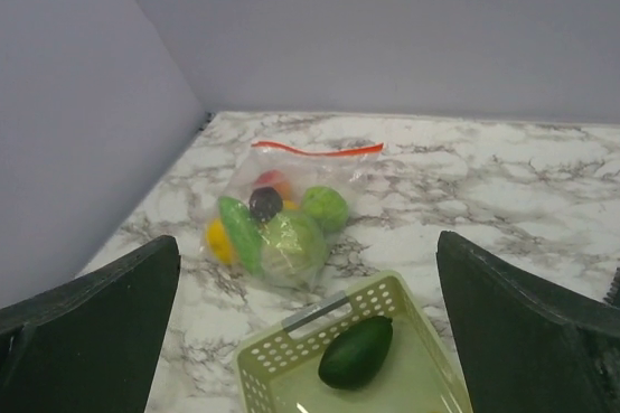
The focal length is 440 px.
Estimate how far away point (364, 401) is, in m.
0.487
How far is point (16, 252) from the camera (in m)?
0.754
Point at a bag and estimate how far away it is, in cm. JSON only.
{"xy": [282, 210], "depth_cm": 61.8}
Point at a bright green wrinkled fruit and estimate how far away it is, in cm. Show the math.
Pixel: (294, 250)
Edge pixels: (294, 210), (294, 285)
Span in pixels = 285 - 210 = 75 px
Actual span ≈ 9.9 cm
Distance = focal length × actual span / span in pixels = 440 × 9.9 / 75 = 58.1 cm
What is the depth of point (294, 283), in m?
0.580
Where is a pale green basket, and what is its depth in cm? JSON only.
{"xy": [292, 412], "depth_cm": 50.3}
